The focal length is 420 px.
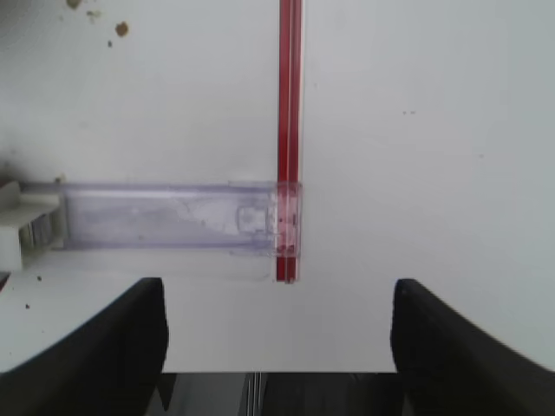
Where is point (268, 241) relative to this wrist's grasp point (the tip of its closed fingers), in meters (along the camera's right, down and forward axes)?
(-0.006, -0.009, 0.101)

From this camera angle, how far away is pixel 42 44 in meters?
0.193

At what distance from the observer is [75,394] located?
0.071 metres

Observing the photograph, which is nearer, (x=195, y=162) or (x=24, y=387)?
(x=24, y=387)

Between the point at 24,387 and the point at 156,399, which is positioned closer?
the point at 24,387

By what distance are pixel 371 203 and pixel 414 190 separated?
2.2 cm

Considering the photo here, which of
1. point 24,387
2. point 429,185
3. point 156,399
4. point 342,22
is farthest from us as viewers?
point 156,399

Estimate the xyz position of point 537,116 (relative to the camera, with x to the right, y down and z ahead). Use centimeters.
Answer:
(12.6, -3.8, 20.9)

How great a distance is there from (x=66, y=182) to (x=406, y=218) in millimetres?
172

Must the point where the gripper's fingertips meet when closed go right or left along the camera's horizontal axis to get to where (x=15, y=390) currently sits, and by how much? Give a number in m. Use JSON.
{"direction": "left", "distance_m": 0.042}

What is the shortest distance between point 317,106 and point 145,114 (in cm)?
8.2

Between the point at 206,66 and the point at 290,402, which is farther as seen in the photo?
the point at 290,402

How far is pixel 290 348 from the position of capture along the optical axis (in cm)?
23.9

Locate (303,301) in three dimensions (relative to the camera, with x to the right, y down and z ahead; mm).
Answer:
(13, 58, 231)

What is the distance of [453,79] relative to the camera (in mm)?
203

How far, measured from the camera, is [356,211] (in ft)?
0.717

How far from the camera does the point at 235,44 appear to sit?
19.5 cm

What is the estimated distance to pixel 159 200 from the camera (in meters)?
0.213

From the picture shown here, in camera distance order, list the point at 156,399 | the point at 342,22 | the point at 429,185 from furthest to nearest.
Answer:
1. the point at 156,399
2. the point at 429,185
3. the point at 342,22

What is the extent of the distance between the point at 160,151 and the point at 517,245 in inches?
7.52

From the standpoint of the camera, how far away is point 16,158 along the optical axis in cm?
20.5

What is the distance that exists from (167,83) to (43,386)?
0.509 ft

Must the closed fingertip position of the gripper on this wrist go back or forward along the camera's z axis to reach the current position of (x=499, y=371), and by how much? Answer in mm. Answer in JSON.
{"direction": "back", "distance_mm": 46}

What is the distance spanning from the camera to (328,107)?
8.04 inches

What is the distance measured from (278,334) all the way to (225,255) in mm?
56

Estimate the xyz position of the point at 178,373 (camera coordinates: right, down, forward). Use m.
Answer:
(-0.058, 0.101, 0.242)

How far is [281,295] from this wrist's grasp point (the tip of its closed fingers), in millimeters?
112
